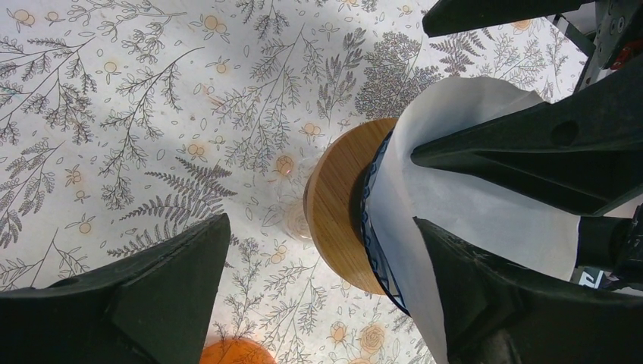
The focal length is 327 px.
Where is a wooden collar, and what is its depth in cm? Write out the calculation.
Position in the image: (342, 219)
Endpoints: (342, 277), (352, 129)
Span in pixels = sqrt((352 - 342)^2 + (277 - 129)^2) = 148 px
Actual span ≈ 8.1 cm
Distance from the camera = focal length * actual span / span in pixels = 327 * 8.1 / 148 = 17.9 cm
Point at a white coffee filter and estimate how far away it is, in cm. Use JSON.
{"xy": [469, 204], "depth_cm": 15.3}
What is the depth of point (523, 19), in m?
0.168
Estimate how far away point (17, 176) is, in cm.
25.2
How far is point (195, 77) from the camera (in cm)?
29.2
